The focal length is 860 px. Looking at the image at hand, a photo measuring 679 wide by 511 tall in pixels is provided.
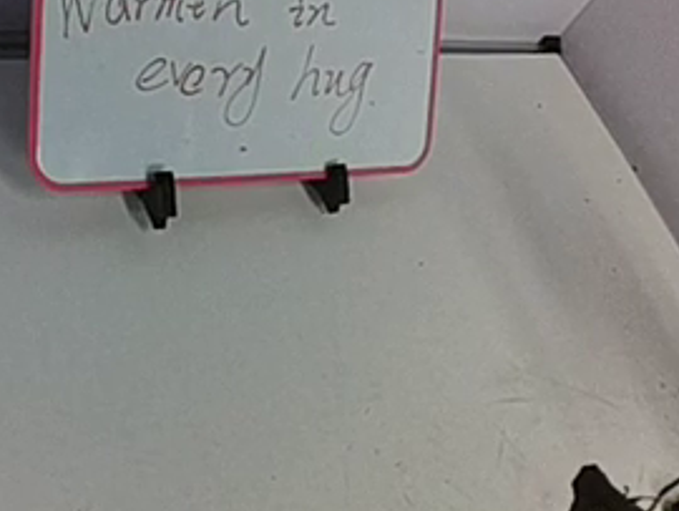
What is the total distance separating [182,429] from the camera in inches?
20.99

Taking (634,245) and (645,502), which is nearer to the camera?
(645,502)

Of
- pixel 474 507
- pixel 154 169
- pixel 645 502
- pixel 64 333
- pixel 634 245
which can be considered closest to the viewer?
pixel 64 333

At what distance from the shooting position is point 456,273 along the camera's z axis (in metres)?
0.73

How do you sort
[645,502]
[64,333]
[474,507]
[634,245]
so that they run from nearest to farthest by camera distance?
[64,333]
[474,507]
[645,502]
[634,245]

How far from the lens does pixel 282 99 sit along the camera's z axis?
0.62 meters

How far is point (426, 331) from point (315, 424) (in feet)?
0.45

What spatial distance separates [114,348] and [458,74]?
1.665 feet

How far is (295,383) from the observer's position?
0.59 m

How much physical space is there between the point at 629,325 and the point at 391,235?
274 millimetres

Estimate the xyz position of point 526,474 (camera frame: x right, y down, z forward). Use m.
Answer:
(0.148, 0.173, 0.652)

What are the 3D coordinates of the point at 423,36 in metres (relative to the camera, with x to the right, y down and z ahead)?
(0.072, -0.179, 0.695)

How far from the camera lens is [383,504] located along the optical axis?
0.58 metres

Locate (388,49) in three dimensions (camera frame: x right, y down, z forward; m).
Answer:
(0.041, -0.164, 0.676)

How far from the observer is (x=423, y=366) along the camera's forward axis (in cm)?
65.8

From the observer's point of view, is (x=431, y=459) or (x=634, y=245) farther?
(x=634, y=245)

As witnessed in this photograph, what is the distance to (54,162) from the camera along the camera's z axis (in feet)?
1.74

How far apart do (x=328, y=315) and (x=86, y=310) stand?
0.599 feet

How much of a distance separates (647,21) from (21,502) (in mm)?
856

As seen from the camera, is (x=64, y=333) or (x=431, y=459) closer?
(x=64, y=333)

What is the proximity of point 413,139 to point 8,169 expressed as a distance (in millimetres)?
333

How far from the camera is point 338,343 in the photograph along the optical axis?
63.0 cm

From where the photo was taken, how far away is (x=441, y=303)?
0.70 m
